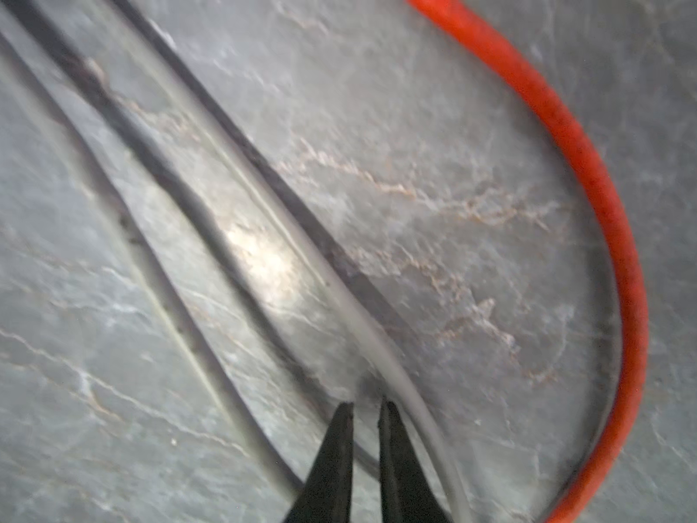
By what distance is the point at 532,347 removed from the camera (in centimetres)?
9.3

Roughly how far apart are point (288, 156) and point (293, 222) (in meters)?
0.017

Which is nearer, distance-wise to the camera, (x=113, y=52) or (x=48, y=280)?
(x=113, y=52)

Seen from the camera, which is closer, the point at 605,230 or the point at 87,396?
the point at 605,230

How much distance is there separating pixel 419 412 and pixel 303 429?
42mm

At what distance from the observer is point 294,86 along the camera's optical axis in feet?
0.250

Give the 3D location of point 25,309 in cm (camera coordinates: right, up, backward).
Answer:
(-10.4, -1.4, -10.2)

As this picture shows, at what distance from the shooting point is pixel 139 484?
0.122 metres

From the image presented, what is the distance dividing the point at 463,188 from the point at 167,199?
85 millimetres

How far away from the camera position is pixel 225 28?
74 millimetres

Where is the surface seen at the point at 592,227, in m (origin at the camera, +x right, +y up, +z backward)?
(0.071, 0.009, -0.080)

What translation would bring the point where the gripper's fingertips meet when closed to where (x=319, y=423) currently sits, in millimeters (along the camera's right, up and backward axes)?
(-15, -7, -12)

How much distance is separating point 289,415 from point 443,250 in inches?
2.99

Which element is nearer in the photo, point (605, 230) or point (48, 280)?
point (605, 230)

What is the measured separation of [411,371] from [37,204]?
0.404ft

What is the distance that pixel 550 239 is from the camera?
0.270 feet

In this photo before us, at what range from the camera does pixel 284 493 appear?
0.118 m

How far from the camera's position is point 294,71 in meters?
0.075

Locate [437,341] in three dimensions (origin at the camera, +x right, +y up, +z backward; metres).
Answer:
(0.029, -0.024, -0.095)

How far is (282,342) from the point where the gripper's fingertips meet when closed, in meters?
0.034

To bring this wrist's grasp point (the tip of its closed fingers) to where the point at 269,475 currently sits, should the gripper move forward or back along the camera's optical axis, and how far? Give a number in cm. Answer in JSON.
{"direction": "forward", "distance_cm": 2.0}

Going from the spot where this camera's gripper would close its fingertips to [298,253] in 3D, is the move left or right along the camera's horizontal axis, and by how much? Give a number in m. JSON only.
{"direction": "left", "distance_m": 0.019}

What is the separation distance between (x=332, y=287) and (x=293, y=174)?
0.109ft

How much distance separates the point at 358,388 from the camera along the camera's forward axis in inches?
4.02

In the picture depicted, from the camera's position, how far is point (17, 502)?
0.129 metres
